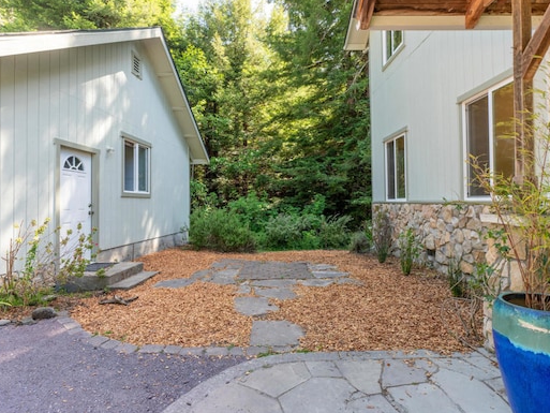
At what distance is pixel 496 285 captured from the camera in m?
2.61

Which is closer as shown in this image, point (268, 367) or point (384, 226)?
point (268, 367)

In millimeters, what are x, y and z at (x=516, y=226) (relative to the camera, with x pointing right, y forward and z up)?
(1459, 2022, -122)

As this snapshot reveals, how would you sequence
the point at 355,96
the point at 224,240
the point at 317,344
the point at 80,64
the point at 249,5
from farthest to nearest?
the point at 249,5 > the point at 355,96 > the point at 224,240 > the point at 80,64 > the point at 317,344

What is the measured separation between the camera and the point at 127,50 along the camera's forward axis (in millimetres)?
6621

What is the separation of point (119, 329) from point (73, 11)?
50.0ft

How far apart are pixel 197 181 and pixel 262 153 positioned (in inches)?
112

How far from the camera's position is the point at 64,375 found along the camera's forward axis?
2397 millimetres

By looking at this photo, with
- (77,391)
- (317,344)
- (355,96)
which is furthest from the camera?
(355,96)

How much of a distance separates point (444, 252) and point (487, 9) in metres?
3.16

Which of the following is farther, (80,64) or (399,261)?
(399,261)

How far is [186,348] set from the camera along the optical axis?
276cm

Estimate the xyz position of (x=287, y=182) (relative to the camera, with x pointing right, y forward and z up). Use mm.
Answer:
(501, 12862, 917)

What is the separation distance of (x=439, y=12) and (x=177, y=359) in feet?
12.7

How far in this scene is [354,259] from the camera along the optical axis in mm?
6773

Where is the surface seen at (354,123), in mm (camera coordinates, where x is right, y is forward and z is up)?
(2893, 12091, 3012)

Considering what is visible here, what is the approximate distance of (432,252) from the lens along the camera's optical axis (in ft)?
17.6

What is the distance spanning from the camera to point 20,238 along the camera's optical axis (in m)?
4.10

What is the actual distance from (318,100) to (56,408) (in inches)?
471

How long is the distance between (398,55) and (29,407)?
23.5ft

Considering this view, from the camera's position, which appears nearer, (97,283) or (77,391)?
(77,391)

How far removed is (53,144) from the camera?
188 inches

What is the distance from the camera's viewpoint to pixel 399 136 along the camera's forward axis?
21.9 feet
